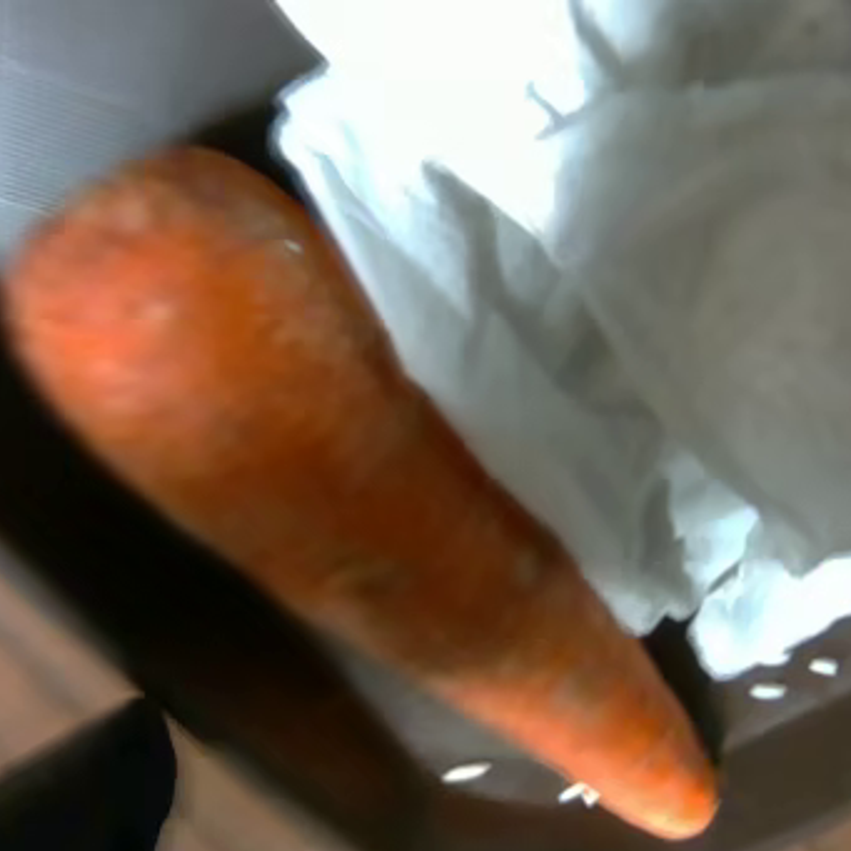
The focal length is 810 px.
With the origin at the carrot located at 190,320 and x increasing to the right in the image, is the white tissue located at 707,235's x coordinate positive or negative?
positive

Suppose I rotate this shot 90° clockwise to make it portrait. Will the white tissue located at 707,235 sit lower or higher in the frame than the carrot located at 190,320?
lower

